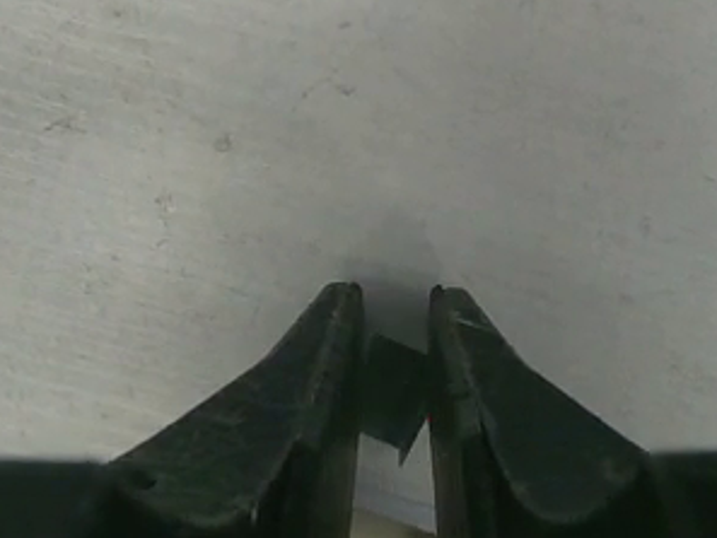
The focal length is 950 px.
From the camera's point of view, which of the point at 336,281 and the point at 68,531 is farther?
the point at 336,281

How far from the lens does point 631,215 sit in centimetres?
14.6

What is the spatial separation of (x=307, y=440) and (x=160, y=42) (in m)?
0.077

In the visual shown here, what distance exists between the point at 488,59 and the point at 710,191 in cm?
4.1

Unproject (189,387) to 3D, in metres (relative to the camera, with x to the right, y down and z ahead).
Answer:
(-0.027, 0.019, 0.158)

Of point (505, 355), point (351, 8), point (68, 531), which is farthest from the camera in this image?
point (351, 8)

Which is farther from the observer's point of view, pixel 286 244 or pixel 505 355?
pixel 286 244

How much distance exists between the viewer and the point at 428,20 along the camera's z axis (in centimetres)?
13.8

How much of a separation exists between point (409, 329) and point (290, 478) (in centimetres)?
7.8

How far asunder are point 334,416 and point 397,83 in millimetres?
59

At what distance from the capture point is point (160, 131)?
0.474 feet

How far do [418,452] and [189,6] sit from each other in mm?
80

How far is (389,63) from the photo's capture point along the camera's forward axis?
140 millimetres

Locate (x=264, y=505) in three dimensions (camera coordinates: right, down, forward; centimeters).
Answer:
(-0.6, 1.6, 6.7)

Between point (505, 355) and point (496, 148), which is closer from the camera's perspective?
point (505, 355)

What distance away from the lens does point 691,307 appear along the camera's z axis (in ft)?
0.493

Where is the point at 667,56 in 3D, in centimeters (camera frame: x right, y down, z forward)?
(4.6, -3.2, 13.8)

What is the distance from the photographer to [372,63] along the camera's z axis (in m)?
0.140

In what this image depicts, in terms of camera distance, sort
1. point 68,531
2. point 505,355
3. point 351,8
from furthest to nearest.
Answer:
1. point 351,8
2. point 505,355
3. point 68,531

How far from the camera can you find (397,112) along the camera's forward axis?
0.467ft

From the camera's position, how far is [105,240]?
15.0 centimetres

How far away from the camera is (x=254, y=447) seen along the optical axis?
8.5 cm

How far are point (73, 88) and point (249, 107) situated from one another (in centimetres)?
2.6
